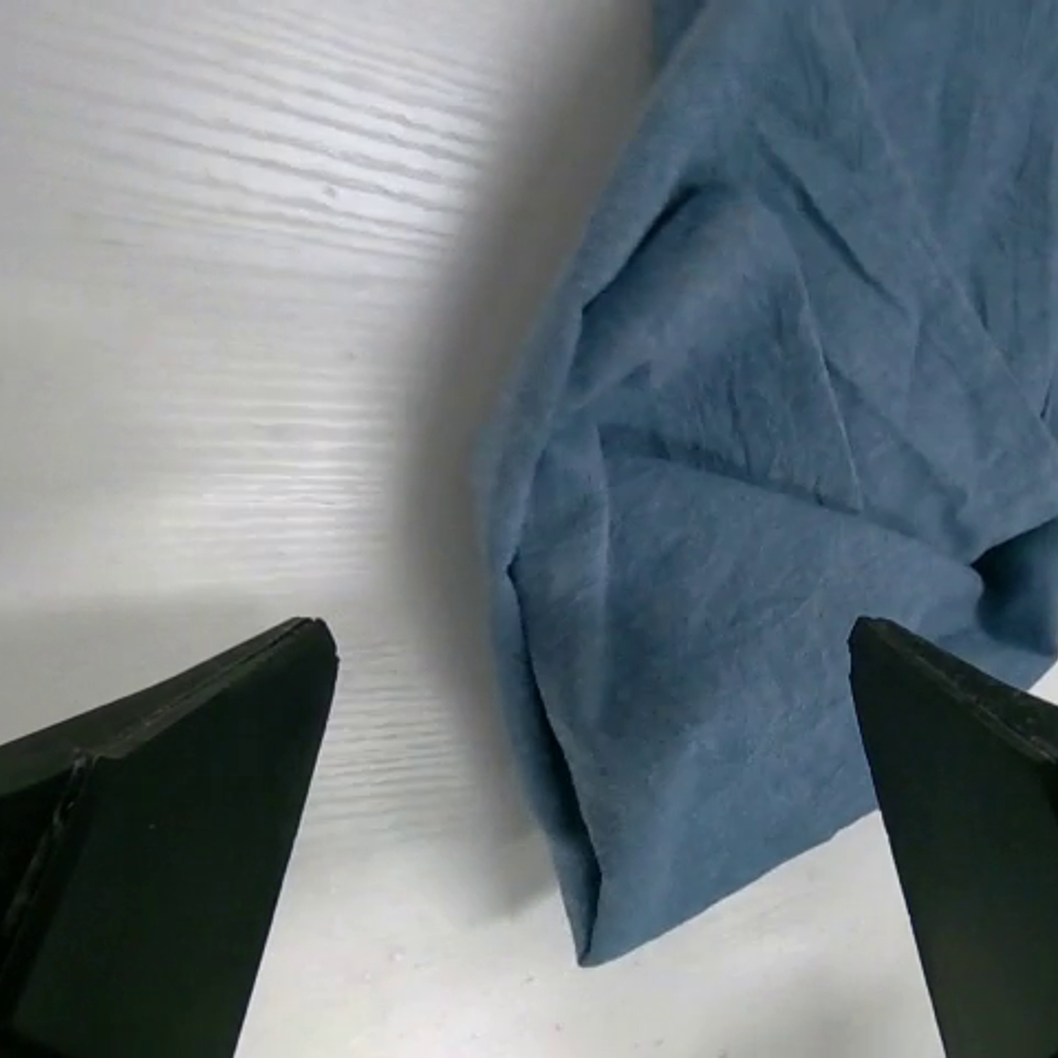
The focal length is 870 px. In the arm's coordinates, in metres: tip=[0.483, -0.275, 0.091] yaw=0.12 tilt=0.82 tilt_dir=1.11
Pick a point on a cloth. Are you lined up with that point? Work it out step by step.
Cloth: at (790, 417)
Where the gripper would land if lowered vertically: (521, 593)
Error right in the picture ≈ 0.075 m
Error up in the picture ≈ 0.030 m
Picture right, in the arm's axes = (cos(yaw), sin(yaw)) = (cos(0.12), sin(0.12)) = (0.993, 0.120)
Picture up, in the arm's axes = (-sin(yaw), cos(yaw)) = (-0.120, 0.993)
Move = error right × picture right + error up × picture up = 0.075 × (0.993, 0.120) + 0.030 × (-0.120, 0.993) = (0.071, 0.039) m
Goal = tip + move = (0.483, -0.275) + (0.071, 0.039) = (0.554, -0.236) m
Distance to move = √(0.071² + 0.039²) = 0.081 m
Lined up (within 0.02 m)? 0.081 ≥ 0.02, so no
